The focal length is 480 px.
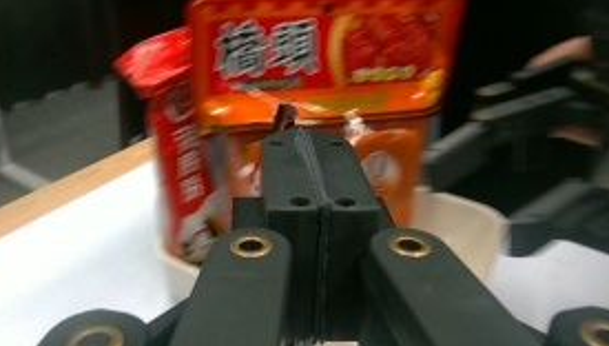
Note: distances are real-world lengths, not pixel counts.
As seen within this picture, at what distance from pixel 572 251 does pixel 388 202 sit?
245mm

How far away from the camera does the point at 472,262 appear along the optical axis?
368 mm

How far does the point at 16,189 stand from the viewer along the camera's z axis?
1650 mm

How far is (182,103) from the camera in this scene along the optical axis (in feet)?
1.011

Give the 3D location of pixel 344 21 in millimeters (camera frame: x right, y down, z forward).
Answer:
(25, -98, 318)

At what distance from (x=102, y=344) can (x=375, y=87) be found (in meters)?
0.299

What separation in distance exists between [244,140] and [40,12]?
2297mm

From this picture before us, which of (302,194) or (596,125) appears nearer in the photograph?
(302,194)

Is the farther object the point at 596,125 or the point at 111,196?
the point at 111,196

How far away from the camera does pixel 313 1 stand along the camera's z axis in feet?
1.010

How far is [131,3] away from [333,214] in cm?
144.9

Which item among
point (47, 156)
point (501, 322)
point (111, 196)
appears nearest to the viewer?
point (501, 322)

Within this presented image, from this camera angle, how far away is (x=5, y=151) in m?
1.664

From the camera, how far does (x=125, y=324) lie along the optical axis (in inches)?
2.35

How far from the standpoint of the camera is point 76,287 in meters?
0.379

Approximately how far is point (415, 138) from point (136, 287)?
251 millimetres

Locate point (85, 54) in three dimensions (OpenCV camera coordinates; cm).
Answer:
(-112.5, -60.8, 241.2)

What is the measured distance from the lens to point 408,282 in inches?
2.74

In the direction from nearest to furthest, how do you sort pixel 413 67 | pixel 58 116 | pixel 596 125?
1. pixel 596 125
2. pixel 413 67
3. pixel 58 116

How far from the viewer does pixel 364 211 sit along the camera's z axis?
8.5 cm

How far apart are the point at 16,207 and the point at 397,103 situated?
0.402m

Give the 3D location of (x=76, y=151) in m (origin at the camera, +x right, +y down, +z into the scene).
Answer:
(-0.930, -0.086, 1.902)

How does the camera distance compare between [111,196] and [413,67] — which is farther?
[111,196]
